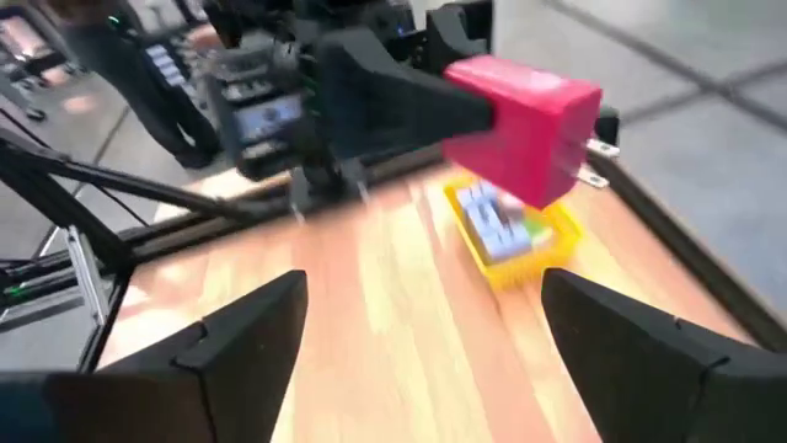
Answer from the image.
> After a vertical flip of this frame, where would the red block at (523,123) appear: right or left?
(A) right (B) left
(A) right
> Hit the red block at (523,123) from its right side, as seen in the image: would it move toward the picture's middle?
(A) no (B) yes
(B) yes
